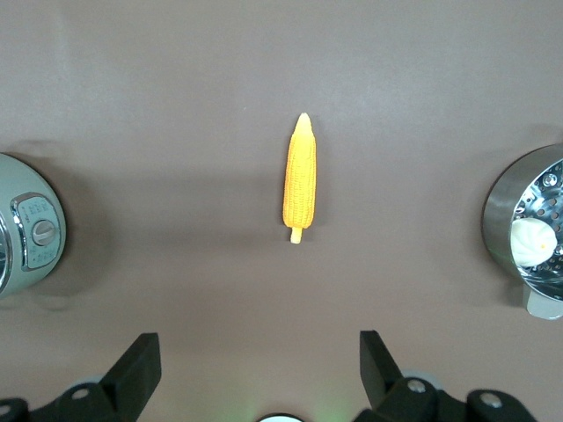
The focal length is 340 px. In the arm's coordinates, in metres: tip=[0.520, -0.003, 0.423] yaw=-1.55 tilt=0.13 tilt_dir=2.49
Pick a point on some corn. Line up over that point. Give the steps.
Corn: pixel (300, 170)
Going straight down, the gripper lands at: (294, 197)
Gap right in the image ≈ 0.009 m
Gap up in the image ≈ 0.041 m
Image right, in the arm's axes = (cos(yaw), sin(yaw)) = (cos(-1.55), sin(-1.55)) = (0.021, -1.000)
Image up, in the arm's axes = (-sin(yaw), cos(yaw)) = (1.000, 0.021)
Move = gap right × image right + gap up × image up = 0.009 × (0.021, -1.000) + 0.041 × (1.000, 0.021) = (0.041, -0.008) m
New position = tip + move = (0.520, -0.003) + (0.041, -0.008) = (0.561, -0.011) m
Distance to move = √(0.041² + (-0.008)²) = 0.042 m
Already lined up (within 0.02 m)? 0.042 ≥ 0.02, so no
